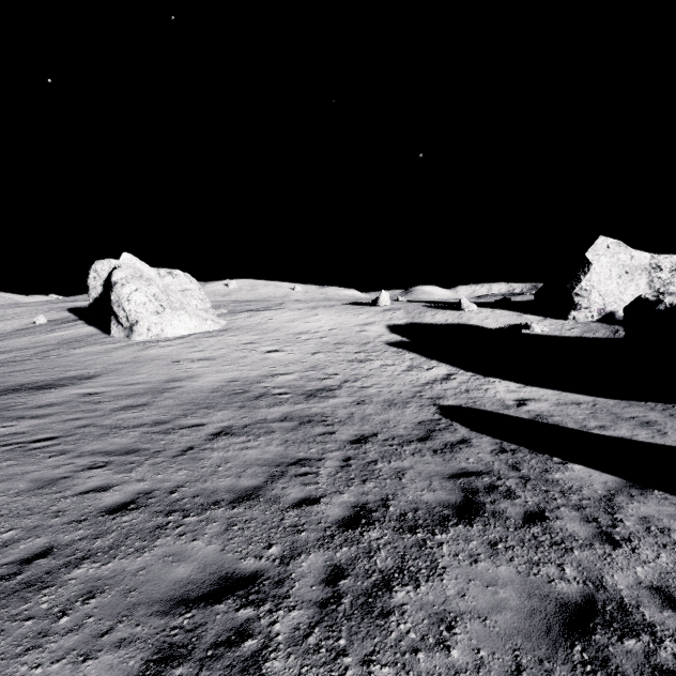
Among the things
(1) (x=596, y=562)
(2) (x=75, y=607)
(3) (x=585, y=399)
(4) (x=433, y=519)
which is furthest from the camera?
(3) (x=585, y=399)

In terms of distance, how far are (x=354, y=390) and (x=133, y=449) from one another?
939 centimetres

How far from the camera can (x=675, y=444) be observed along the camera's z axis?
33.9 feet

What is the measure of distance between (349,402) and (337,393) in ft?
4.76

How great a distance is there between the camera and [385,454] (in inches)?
357

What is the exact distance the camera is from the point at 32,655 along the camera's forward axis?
3.28 metres

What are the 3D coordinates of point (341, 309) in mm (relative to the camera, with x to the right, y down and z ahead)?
(419, -3160, 38651)

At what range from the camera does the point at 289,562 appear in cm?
472

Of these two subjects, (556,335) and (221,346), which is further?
(556,335)

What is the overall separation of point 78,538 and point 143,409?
25.6 feet

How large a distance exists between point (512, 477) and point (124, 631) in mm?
7592

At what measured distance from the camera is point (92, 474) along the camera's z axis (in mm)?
7333

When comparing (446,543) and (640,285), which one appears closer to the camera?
(446,543)

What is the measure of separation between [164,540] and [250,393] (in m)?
9.83

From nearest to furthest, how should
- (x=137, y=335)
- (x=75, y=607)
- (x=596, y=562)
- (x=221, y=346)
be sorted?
(x=75, y=607)
(x=596, y=562)
(x=221, y=346)
(x=137, y=335)

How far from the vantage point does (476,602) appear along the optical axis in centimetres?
410

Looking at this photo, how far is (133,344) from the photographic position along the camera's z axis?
2566cm

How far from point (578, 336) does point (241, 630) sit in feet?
107

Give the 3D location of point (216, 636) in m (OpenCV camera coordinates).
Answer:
(-1.25, 3.08, 3.53)

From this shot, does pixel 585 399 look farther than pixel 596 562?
Yes

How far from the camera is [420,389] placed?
16768mm

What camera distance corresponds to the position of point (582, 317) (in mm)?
31193

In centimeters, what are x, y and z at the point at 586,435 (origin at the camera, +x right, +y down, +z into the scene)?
(810, 320, 1119)
